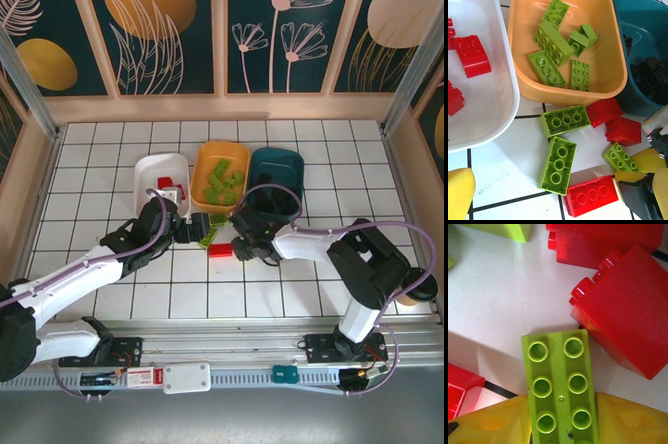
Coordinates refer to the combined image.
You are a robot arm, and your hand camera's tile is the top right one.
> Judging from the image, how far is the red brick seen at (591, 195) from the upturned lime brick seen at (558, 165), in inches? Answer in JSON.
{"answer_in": 2}
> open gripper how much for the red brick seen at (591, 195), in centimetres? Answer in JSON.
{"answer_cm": 3}
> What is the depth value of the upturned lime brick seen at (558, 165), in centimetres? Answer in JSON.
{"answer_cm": 22}
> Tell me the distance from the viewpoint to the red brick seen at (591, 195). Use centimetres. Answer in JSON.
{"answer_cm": 22}
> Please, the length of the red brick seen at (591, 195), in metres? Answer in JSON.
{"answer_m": 0.07}
